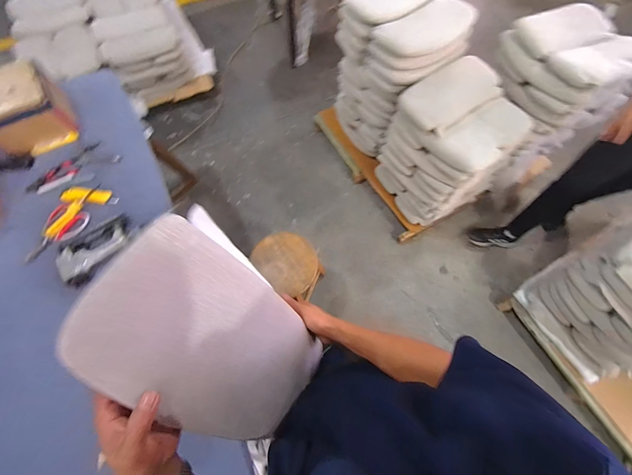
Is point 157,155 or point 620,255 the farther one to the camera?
point 157,155

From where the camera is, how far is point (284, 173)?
1783 millimetres

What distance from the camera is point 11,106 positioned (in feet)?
2.634

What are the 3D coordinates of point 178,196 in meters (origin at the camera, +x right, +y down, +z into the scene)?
(-0.866, -0.259, 1.679)

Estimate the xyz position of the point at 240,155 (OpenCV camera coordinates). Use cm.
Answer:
(-52.4, -56.4, 184.9)

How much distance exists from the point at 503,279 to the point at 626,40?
1.148m

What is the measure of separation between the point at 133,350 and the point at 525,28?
5.302 ft

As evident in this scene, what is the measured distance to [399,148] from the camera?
4.146 ft

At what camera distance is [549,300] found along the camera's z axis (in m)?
1.256

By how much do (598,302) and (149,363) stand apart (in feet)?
4.996

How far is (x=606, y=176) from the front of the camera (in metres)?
1.125

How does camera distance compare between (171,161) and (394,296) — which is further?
(171,161)

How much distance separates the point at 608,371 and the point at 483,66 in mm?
1420

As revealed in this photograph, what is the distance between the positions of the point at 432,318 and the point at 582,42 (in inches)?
53.78

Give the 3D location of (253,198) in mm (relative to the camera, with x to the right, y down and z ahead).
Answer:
(-399, -251, 1710)

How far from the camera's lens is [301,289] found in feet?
3.396

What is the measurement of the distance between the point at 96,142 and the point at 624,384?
8.284 ft

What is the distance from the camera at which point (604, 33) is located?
112.3cm

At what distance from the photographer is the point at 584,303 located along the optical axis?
3.676ft

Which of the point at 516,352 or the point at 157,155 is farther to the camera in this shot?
the point at 157,155

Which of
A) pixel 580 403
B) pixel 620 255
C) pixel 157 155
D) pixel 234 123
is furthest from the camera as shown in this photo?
pixel 234 123

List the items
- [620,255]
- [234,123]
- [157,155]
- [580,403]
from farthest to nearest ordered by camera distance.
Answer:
[234,123], [157,155], [580,403], [620,255]

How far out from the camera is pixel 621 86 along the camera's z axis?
112.2 centimetres
